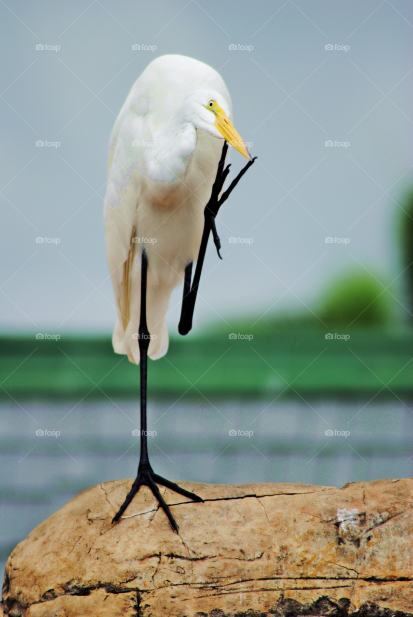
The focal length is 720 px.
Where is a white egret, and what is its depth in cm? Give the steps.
Location: (163, 211)
Edge pixels: (115, 518), (178, 55)
Span in the image = sqrt((178 - 115)**2 + (518 - 55)**2) = 467 px
Actual span ~ 67.0 cm
Depth = focal length * actual span / span in the image = 720 * 67.0 / 467 = 103.3 cm
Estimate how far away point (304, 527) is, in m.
0.894
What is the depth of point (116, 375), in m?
1.512
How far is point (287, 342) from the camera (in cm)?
151.3
